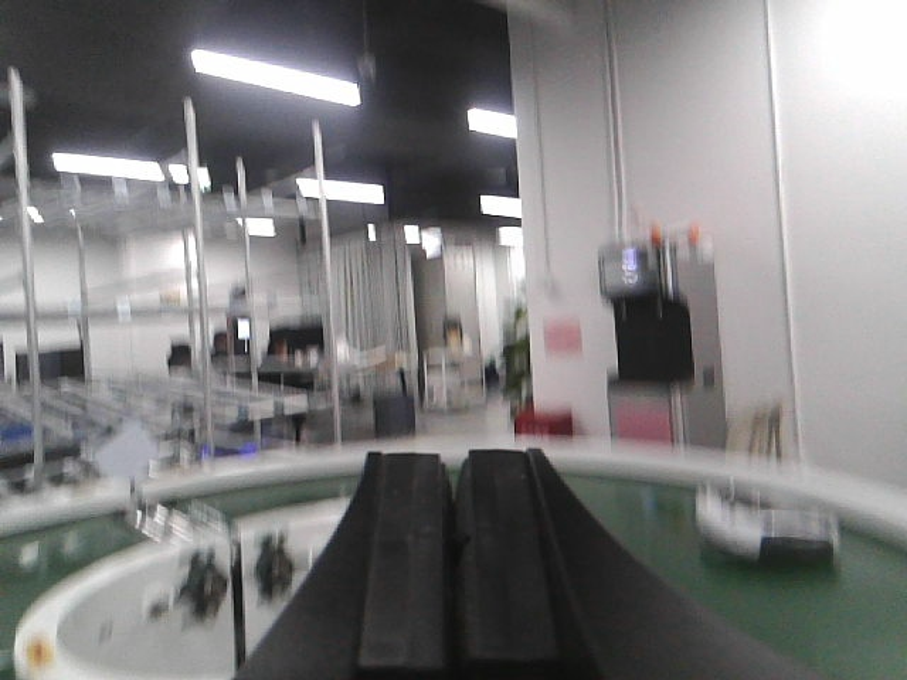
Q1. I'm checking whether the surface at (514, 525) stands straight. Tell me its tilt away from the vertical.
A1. 68°

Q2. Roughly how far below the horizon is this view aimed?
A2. 3°

